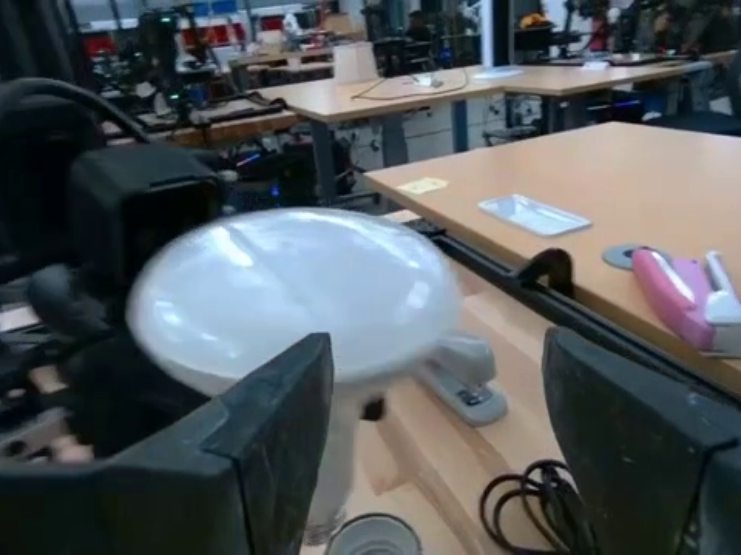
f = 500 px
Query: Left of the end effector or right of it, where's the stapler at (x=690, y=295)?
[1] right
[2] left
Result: 1
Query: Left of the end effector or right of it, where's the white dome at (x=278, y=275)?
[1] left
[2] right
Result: 1
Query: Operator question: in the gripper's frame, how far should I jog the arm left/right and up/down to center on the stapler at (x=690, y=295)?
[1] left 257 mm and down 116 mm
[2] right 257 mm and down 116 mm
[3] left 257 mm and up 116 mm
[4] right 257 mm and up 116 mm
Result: 2
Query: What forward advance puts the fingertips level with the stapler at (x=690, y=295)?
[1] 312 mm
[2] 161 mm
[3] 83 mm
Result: 1
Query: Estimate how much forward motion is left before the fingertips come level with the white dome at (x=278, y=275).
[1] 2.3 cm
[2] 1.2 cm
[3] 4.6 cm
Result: 3
